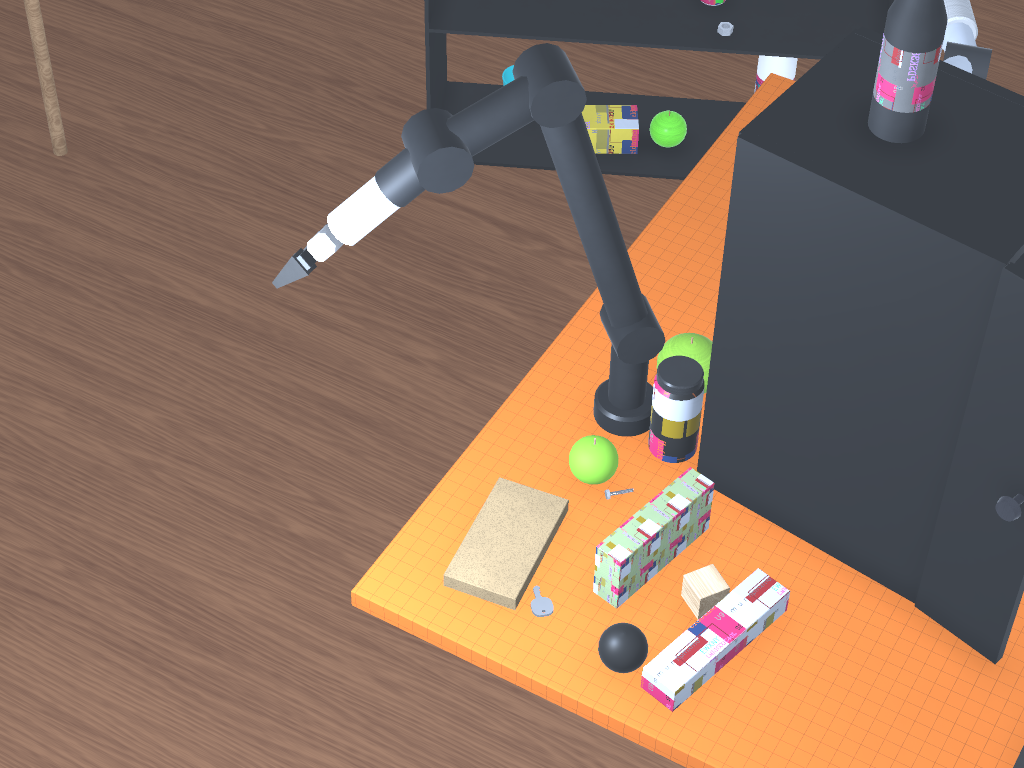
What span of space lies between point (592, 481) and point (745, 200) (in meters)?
0.465

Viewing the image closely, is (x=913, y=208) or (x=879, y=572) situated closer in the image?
(x=913, y=208)

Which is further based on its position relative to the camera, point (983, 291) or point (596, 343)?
point (596, 343)

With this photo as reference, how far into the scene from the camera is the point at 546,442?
2.480 meters

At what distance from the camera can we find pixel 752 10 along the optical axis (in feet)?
12.412

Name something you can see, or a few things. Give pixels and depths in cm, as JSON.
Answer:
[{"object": "key", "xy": [541, 604], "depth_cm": 229.6}, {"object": "box", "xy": [714, 639], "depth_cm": 222.3}]

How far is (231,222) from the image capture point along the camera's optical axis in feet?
12.543

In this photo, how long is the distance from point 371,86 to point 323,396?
2.960 ft

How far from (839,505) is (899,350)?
277 mm

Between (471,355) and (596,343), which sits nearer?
(596,343)

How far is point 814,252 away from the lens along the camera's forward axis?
6.819 feet

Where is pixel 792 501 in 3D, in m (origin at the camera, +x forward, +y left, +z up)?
(2.345, -0.335, -0.140)

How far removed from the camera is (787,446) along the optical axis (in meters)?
2.291

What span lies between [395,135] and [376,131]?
4.1 centimetres

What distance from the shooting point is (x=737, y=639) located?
222.8cm

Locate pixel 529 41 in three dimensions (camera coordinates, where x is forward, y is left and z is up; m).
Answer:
(4.246, -0.038, 0.740)

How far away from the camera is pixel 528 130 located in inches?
158.31

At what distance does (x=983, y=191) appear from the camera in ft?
6.550
